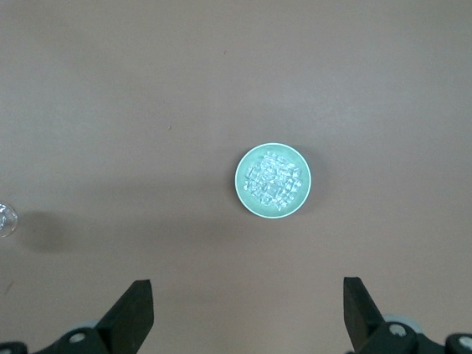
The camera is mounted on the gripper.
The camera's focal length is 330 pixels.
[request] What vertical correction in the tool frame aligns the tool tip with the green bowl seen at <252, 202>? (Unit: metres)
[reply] down: 0.059 m
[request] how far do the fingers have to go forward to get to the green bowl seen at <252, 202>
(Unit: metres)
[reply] 0.436 m
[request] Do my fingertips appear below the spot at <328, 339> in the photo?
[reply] no
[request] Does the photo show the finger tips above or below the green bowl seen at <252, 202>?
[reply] below
